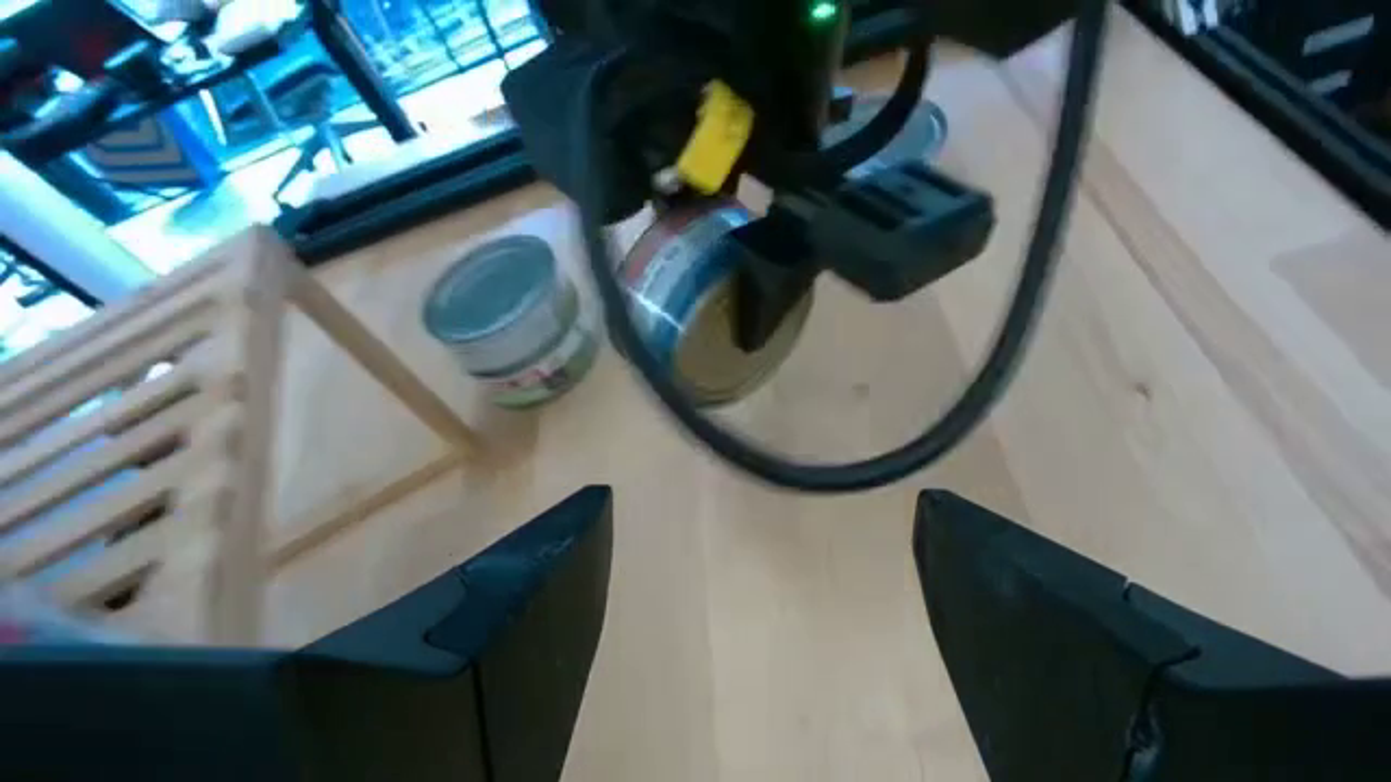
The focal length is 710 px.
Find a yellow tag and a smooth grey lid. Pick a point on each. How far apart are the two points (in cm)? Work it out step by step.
Yellow tag: at (718, 142), depth ≈ 21.2 cm
Smooth grey lid: at (500, 281), depth ≈ 40.2 cm
Offset across the image ≈ 12.0 cm
Depth offset = 40.2 - 21.2 = 19.0 cm
Straight-line distance = √(offset across the image² + depth offset²) = √(12.0² + 19.0²) = 22.5 cm
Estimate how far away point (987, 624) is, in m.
0.08
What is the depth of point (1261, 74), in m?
0.38
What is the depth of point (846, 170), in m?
0.23
